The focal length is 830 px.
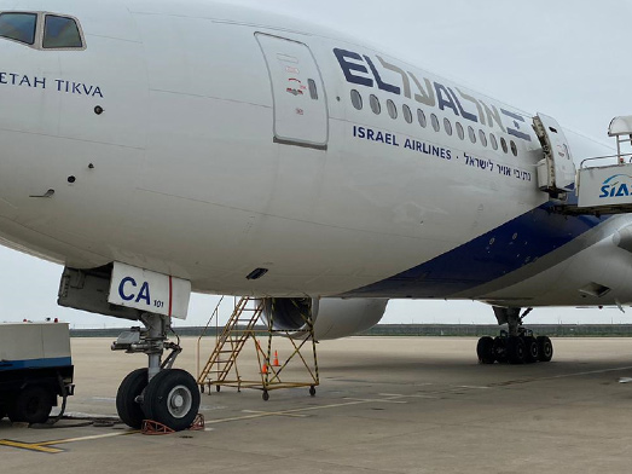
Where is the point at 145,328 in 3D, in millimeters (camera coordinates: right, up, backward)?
(-1743, -933, -8449)

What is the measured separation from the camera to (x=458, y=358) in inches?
910

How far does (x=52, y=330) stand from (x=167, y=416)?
2634 mm

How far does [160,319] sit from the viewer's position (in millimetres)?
8392

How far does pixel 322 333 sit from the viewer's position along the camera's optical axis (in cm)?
1636

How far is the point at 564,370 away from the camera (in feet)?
58.1

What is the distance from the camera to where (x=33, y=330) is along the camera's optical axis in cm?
979

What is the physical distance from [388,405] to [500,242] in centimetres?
276

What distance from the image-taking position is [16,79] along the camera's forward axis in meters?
6.67

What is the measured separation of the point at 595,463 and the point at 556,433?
5.70 ft

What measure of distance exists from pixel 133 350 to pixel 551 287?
8719 millimetres

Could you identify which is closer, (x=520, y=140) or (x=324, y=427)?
(x=324, y=427)

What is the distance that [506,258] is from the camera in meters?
12.2

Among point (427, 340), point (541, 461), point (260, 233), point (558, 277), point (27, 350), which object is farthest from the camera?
point (427, 340)

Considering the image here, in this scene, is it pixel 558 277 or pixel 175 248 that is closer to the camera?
pixel 175 248

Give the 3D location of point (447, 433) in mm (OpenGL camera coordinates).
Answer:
(1316, -1965, -8358)

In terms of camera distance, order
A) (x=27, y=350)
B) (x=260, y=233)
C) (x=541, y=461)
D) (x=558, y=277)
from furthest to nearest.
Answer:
(x=558, y=277)
(x=27, y=350)
(x=260, y=233)
(x=541, y=461)

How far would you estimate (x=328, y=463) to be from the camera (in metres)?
6.68

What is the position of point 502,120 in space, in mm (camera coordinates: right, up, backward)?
(2711, 1700, -12208)

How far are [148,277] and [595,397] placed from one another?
7202 millimetres

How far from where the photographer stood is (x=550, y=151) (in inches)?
496

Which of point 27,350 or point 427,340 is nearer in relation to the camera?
point 27,350

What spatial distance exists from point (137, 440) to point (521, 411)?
190 inches
